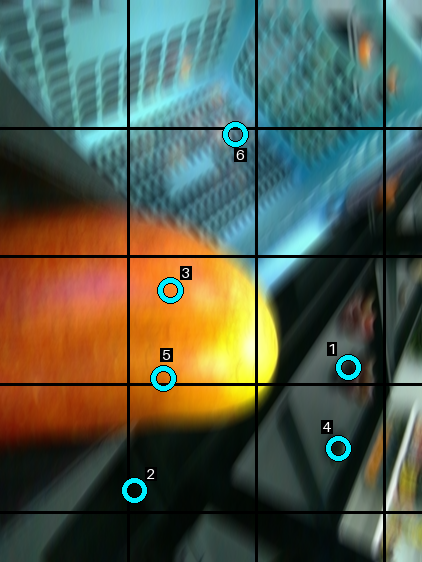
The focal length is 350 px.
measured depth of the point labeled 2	22.4 inches
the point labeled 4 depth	50.9 inches
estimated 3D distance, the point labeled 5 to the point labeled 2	23.6 inches
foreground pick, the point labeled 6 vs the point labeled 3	the point labeled 3
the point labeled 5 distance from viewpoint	2.9 inches
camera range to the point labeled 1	55.5 inches
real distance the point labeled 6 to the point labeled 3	18.4 inches
